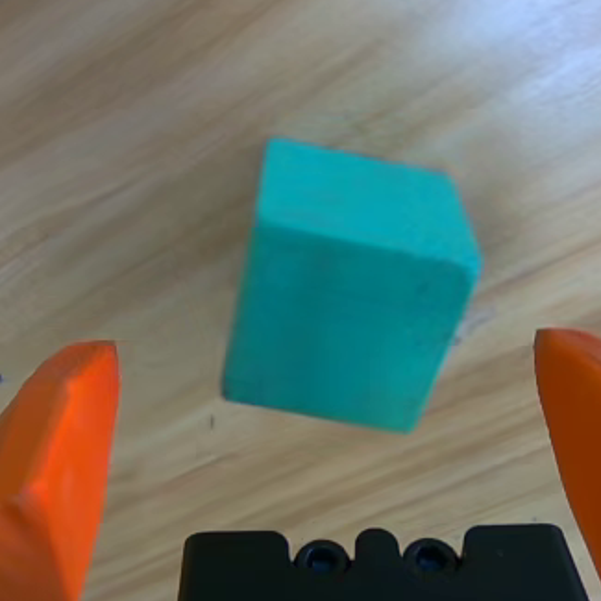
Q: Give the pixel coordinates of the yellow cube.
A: I can't find the yellow cube in this picture.
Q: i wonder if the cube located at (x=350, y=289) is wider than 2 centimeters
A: Yes
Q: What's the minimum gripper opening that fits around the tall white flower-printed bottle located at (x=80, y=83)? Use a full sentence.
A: The camera can't see the tall white flower-printed bottle from here.
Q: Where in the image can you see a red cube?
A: This photo doesn't show any red cube.
